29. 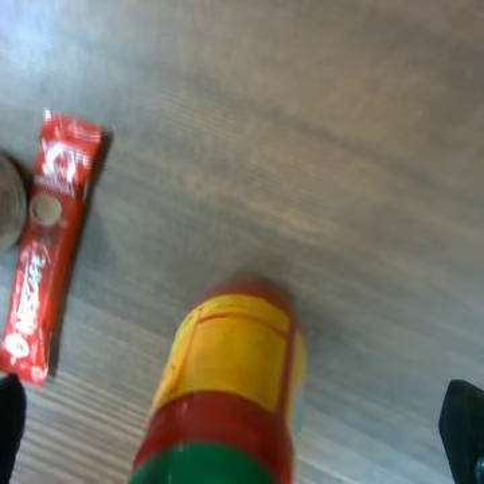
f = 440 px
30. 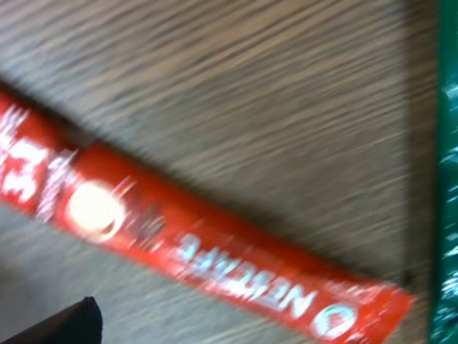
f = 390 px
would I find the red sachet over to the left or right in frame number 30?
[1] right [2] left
2
